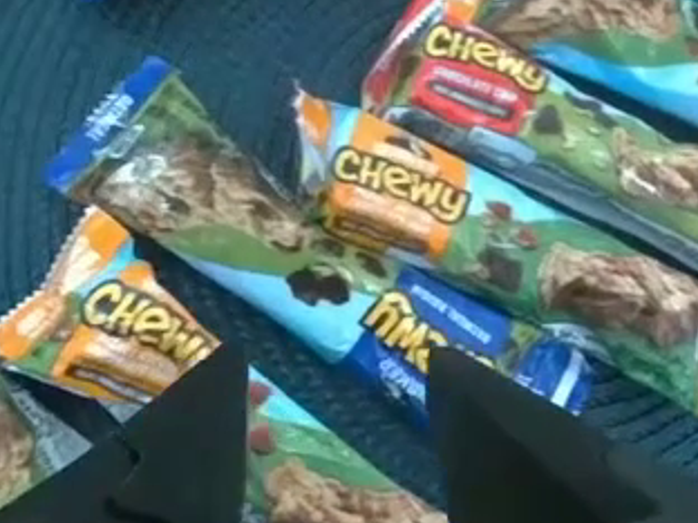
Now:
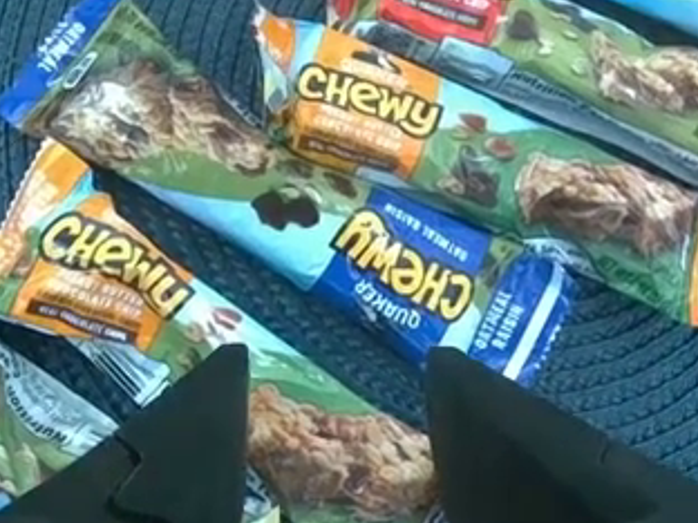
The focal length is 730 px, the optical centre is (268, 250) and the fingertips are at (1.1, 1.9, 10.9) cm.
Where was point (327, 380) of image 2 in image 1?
[351, 455]
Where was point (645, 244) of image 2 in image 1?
[661, 335]
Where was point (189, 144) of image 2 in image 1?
[228, 218]
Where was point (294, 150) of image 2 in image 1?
[327, 229]
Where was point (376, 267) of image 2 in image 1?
[403, 346]
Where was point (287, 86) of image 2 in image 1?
[324, 167]
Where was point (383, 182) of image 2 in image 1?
[411, 262]
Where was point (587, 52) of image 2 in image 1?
[608, 148]
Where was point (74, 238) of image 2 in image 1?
[115, 305]
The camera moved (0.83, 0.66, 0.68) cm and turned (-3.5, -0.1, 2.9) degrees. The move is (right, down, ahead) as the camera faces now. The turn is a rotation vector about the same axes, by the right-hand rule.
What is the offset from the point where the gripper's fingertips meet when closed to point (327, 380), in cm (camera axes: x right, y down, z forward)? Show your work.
Same point in image 1: (351, 455)
Lens distortion: small
With the camera's turn undone = (351, 455) rotated by (3.5, 0.1, -2.9) degrees = (360, 403)
Shift in x = 360 − 327 = 33 px
Pixels from centre = 360 − 268 = 92 px
Depth = (focal length × move right − pixels from centre × move ahead) ÷ shift = (730 × 0.83 − 92 × 0.68) ÷ 33 = (605.9 − 62.56) ÷ 33 = 543.34 ÷ 33 = 16.5 cm
Right of the camera = (x − centre x) × depth ÷ focal length = (327 − 268) × 16.5 ÷ 730 = 1.3 cm
Down from the camera = (y − centre y) × depth ÷ focal length = (380 − 250) × 16.5 ÷ 730 = 2.9 cm
Offset = (right, down, depth) − fingertips = (1.3, 2.9, 16.5) − (1.1, 1.9, 10.9) = (0.2, 1.0, 5.6) cm
Between the fingers? no
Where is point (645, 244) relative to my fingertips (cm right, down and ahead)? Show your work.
Same point in image 1: (661, 335)
Lens distortion: small
With the camera's turn undone = (661, 335) rotated by (3.5, 0.1, -2.9) degrees = (664, 270)
Shift in y = 270 − 244 = 26 px
Pixels from centre = 270 − 250 = 20 px
Depth = (focal length × move down − pixels from centre × move ahead) ÷ shift = (730 × 0.66 − 20 × 0.68) ÷ 26 = (481.8 − 13.6) ÷ 26 = 468.2 ÷ 26 = 18.0 cm
Right of the camera = (x − centre x) × depth ÷ focal length = (645 − 268) × 18.0 ÷ 730 = 9.3 cm
Down from the camera = (y − centre y) × depth ÷ focal length = (244 − 250) × 18.0 ÷ 730 = -0.1 cm
Offset = (right, down, depth) − fingertips = (9.3, -0.1, 18.0) − (1.1, 1.9, 10.9) = (8.2, -2.0, 7.1) cm
Between the fingers? no
